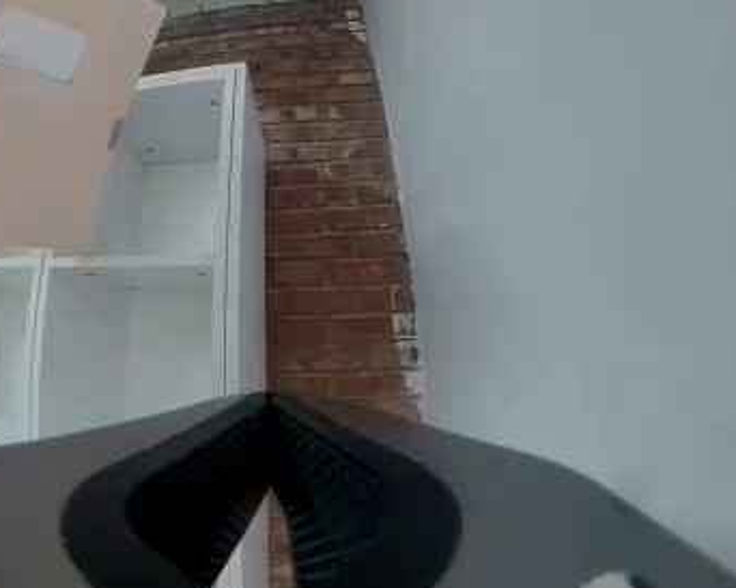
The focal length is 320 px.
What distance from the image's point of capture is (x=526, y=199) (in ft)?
1.059

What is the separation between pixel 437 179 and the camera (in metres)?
0.541

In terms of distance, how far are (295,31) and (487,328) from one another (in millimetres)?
964

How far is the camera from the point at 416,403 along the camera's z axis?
698mm

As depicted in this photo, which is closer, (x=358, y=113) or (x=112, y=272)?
(x=112, y=272)

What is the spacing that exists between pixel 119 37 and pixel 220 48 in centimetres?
70.4

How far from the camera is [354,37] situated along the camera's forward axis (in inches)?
31.39

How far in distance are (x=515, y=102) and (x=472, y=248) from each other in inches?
7.96

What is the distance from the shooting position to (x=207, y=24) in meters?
0.732

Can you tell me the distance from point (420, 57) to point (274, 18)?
2.102 ft

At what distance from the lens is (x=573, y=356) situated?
0.919 ft

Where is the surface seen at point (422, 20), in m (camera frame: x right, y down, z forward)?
(0.122, -0.459, 0.454)

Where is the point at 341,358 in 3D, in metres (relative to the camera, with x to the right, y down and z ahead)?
(-0.053, 0.135, 0.682)

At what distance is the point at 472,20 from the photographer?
1.062 ft

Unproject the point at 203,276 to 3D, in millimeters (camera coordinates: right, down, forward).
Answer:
(-231, -20, 420)

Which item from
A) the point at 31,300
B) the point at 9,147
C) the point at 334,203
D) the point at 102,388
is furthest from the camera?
the point at 334,203

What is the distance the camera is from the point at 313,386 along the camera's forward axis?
2.184 feet

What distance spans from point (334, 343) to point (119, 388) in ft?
1.460

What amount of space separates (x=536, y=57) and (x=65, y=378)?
0.706m

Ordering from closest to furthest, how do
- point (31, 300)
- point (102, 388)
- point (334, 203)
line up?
point (31, 300) < point (102, 388) < point (334, 203)

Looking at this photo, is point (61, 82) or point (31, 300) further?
point (31, 300)

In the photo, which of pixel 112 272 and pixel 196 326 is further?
pixel 196 326

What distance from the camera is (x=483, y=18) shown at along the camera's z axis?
0.997 feet
